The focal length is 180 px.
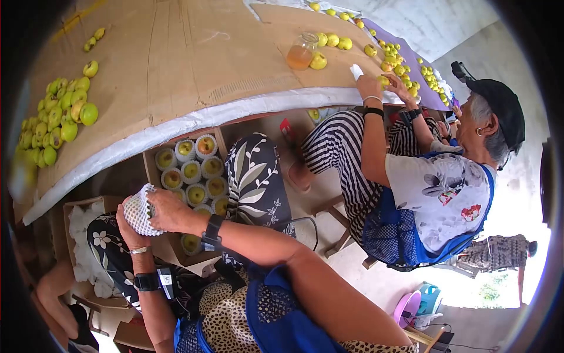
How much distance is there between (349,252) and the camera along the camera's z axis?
0.893 m

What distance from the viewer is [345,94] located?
20.11 inches

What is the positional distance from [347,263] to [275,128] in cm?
81.1

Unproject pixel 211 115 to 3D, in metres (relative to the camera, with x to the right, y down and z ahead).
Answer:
(-0.156, -0.151, 0.366)

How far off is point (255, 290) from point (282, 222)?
0.148 metres

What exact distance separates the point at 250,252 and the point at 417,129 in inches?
28.22

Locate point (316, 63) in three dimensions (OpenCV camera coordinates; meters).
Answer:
(0.110, -0.364, 0.457)

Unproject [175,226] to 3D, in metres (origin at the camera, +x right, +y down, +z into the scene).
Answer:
(-0.185, 0.076, 0.273)

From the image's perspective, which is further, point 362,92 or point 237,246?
point 362,92

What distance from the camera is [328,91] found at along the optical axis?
491mm

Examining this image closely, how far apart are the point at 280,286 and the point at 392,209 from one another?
0.375 m

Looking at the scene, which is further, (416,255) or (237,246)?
(416,255)

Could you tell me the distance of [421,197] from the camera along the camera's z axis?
316 mm

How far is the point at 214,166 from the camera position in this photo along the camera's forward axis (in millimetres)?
582

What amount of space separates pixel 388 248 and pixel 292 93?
526 millimetres

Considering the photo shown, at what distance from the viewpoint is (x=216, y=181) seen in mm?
591

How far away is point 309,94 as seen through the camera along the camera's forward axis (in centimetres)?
45.3

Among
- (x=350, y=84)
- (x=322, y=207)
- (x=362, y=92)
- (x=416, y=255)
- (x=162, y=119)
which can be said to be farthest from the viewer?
(x=322, y=207)

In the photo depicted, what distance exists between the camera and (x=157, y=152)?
53.4 centimetres

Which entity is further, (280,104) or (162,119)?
(280,104)

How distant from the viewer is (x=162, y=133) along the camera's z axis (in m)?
0.325

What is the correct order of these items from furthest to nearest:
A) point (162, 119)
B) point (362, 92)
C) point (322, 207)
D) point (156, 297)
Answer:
point (322, 207) > point (362, 92) > point (162, 119) > point (156, 297)

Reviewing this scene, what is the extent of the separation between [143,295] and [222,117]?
41.6cm
